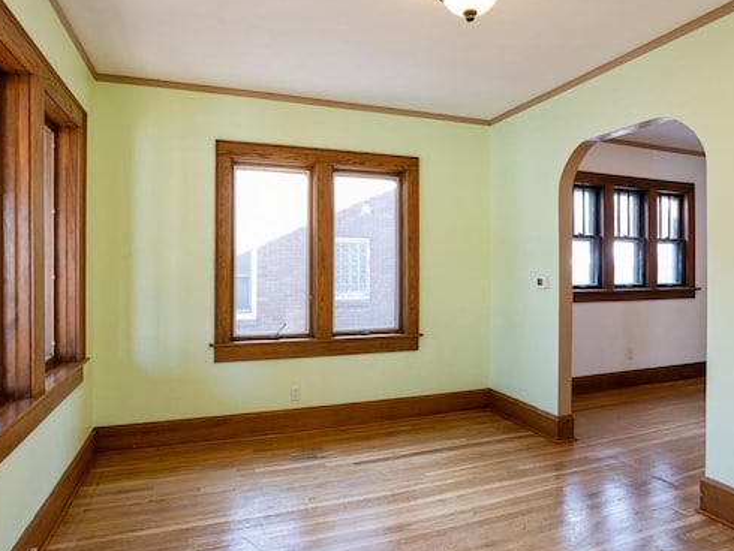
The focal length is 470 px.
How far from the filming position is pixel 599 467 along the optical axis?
3.27 meters

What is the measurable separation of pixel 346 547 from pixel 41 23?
294 cm

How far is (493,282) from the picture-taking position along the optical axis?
14.7 feet

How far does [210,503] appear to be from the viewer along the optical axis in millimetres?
2749

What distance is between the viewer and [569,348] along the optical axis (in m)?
3.75

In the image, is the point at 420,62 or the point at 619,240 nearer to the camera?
the point at 420,62

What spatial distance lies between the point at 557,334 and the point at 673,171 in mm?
3152

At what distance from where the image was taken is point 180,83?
11.4ft

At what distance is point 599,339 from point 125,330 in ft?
15.0

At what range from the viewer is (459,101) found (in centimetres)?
391

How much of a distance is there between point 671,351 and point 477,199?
3.11 meters

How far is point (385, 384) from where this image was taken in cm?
416

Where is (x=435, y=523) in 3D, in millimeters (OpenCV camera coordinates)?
(359, 1310, 2572)

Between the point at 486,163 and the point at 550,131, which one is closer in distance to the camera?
the point at 550,131

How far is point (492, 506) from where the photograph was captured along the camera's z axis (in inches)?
108

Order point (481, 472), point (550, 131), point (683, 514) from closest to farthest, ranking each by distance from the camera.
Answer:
point (683, 514) → point (481, 472) → point (550, 131)

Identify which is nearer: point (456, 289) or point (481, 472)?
point (481, 472)

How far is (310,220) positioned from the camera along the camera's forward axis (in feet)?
13.0

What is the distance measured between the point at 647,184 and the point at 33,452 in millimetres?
5902

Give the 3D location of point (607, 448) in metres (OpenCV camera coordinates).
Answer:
(1.78, 1.28, 3.60)

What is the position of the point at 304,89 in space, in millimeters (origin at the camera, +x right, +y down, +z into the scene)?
(-486, -1455, 3623)

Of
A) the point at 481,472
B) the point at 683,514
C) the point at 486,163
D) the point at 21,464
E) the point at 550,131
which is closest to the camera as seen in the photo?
the point at 21,464

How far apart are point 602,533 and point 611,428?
1.73 meters
